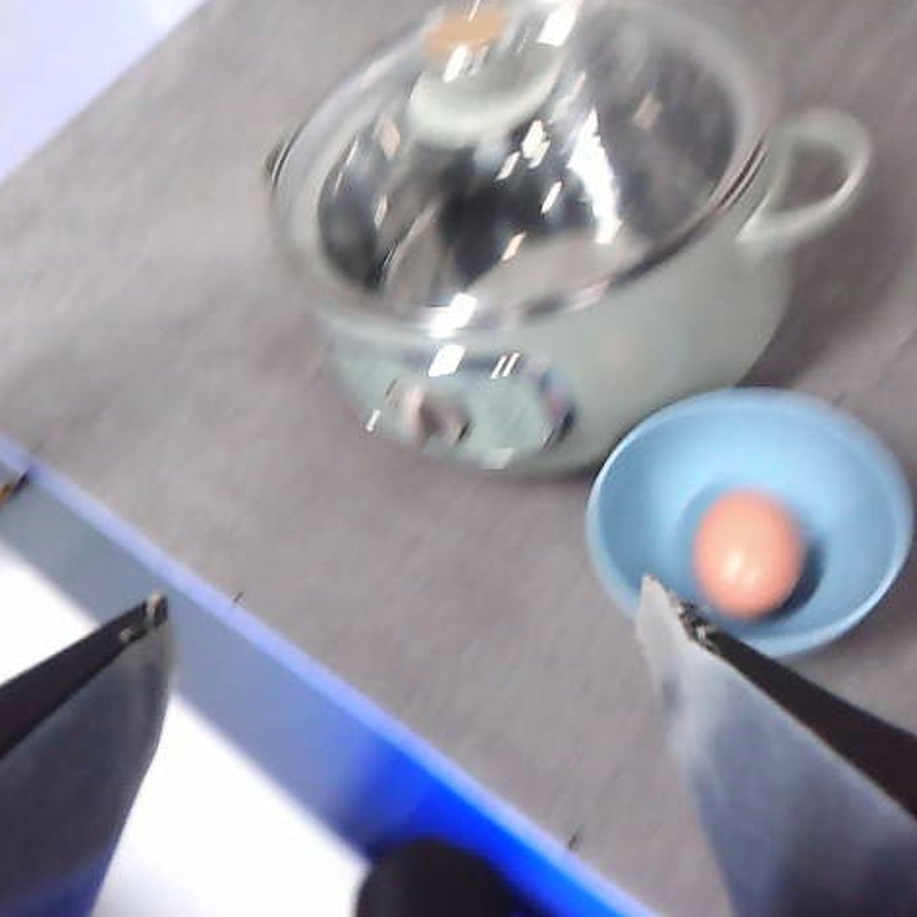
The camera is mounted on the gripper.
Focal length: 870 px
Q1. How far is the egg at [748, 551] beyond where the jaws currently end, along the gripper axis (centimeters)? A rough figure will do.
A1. 21

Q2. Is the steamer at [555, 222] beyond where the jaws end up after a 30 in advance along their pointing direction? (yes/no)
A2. No.

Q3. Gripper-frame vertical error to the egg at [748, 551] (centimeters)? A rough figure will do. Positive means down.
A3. 10

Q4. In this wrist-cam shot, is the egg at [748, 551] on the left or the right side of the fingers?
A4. right

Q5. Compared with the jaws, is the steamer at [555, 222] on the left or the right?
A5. right

